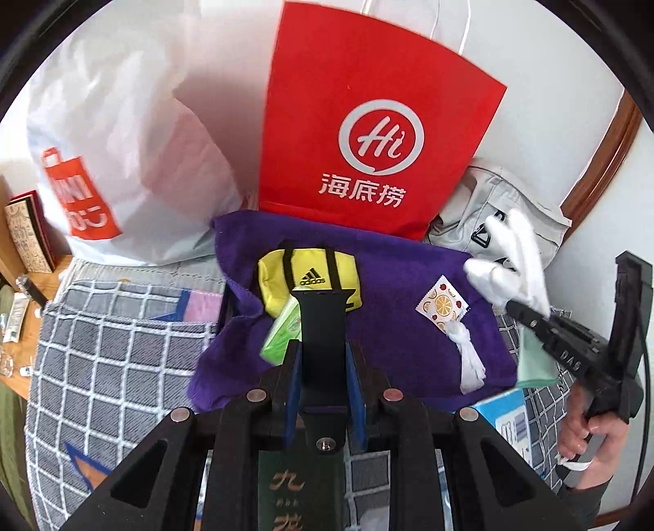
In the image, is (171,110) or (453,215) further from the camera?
(453,215)

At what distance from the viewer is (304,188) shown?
0.259 m

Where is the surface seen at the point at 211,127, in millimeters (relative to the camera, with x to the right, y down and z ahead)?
(-148, -209, 264)

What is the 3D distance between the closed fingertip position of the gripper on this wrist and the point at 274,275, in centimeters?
12.7

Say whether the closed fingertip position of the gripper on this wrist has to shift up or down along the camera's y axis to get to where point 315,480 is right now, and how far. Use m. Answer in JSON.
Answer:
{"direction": "down", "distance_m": 0.091}

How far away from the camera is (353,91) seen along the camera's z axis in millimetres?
168

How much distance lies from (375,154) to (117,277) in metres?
0.314

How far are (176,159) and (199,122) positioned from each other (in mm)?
53

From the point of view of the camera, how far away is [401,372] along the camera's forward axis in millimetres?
243

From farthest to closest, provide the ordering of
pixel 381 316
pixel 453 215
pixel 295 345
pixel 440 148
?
1. pixel 453 215
2. pixel 381 316
3. pixel 440 148
4. pixel 295 345

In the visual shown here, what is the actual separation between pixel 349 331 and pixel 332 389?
0.482 feet

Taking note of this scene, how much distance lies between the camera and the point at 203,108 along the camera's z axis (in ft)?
0.790

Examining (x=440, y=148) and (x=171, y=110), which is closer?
(x=171, y=110)

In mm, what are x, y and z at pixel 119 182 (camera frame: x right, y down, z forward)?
(-145, -73, 124)

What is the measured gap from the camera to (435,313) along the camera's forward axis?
0.958 feet

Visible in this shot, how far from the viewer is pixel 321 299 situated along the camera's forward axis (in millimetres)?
121

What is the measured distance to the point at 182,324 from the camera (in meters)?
0.220

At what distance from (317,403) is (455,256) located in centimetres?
30.7

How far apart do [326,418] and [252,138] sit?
0.331 meters

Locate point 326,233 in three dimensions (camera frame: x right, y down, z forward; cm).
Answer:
(0.4, -5.9, 28.8)

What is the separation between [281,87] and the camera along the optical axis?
163 millimetres

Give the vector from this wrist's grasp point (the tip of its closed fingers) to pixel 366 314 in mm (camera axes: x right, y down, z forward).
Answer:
(48, -1, 142)

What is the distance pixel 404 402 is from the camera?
73 mm

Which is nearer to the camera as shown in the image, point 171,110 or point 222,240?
point 171,110

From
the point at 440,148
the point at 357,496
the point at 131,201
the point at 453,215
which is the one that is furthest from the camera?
the point at 453,215

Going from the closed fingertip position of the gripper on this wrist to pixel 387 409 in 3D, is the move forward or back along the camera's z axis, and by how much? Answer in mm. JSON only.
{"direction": "back", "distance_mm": 59}

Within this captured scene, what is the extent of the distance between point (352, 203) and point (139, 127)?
22.8 centimetres
